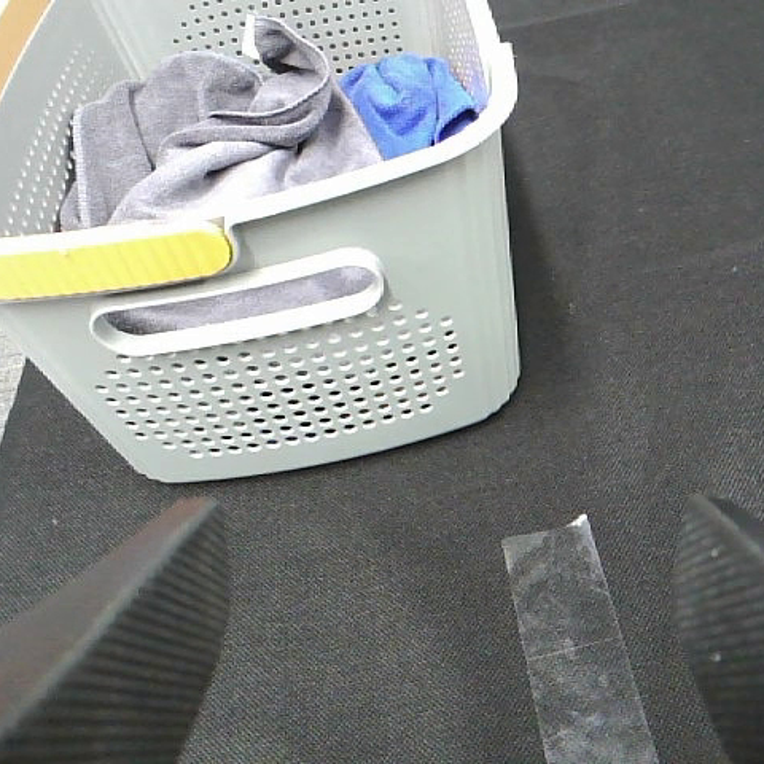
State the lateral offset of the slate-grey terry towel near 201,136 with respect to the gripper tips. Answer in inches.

5.8 inches to the left

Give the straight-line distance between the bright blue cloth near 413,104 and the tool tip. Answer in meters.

approximately 0.431 meters

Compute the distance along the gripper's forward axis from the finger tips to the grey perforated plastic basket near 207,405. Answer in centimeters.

approximately 24.9 centimeters

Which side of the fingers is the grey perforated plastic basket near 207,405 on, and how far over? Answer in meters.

0.115 meters to the left

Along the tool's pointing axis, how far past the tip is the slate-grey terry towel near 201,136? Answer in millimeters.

approximately 395 millimeters

